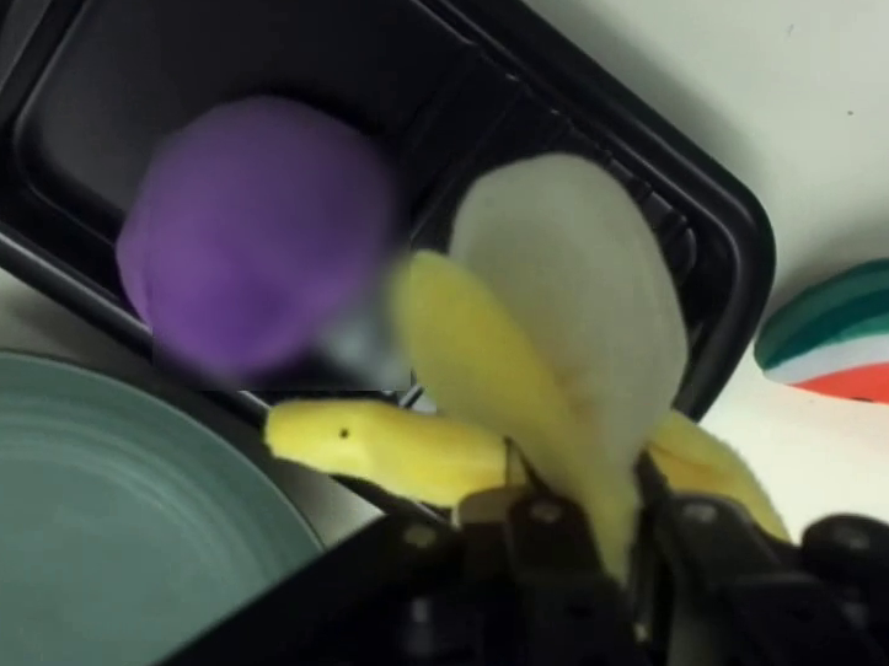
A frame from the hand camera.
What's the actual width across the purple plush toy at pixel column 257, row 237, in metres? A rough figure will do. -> about 0.07 metres
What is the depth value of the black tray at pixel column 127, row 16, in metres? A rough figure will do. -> about 0.27 metres
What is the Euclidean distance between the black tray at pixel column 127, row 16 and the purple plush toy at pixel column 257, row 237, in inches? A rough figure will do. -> about 3 inches
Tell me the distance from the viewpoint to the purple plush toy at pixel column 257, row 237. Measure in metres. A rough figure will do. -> about 0.24 metres
